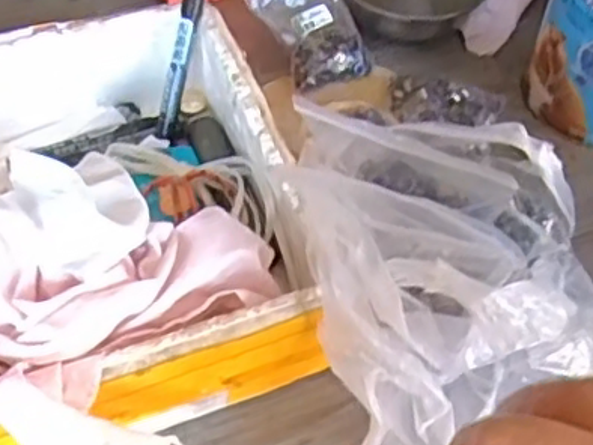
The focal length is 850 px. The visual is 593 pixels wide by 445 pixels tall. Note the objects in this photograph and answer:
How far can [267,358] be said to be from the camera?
19.93 inches

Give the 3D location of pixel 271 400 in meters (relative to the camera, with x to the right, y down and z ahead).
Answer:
(-0.016, 0.117, 0.555)

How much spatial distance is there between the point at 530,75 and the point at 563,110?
0.042 metres

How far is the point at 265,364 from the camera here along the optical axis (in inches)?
20.18

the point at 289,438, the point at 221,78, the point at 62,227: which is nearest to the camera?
the point at 62,227

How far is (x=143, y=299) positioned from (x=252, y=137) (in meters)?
0.153

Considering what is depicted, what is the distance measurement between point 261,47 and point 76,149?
20.5 cm

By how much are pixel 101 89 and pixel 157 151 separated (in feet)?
0.278

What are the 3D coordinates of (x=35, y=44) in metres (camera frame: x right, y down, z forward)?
(-0.185, -0.127, 0.603)

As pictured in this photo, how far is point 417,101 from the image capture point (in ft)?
2.252

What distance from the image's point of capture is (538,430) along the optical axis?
16.8 centimetres

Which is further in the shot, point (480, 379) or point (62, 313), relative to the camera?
point (480, 379)

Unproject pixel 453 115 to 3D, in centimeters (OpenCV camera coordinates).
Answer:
(12.4, -8.5, 66.8)

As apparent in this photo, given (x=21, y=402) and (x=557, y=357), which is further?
(x=557, y=357)

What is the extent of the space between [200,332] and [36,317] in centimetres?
8.8

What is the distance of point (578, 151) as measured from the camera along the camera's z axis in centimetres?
68.4

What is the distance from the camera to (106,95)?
658 mm

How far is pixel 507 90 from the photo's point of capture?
0.727 meters

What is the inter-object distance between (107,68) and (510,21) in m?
0.371

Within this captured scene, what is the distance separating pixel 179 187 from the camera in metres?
0.595

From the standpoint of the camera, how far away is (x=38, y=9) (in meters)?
0.776

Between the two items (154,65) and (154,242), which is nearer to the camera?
(154,242)

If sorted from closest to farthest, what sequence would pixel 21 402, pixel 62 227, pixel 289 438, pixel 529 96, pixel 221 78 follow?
pixel 21 402
pixel 62 227
pixel 289 438
pixel 221 78
pixel 529 96
